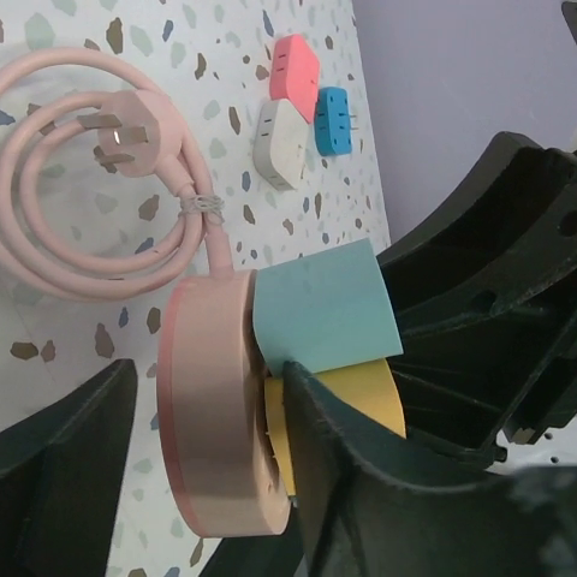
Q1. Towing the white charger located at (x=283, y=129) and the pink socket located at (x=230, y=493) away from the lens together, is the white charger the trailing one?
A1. No

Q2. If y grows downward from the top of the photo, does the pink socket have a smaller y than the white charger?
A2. No

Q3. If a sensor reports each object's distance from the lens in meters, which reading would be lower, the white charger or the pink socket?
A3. The pink socket

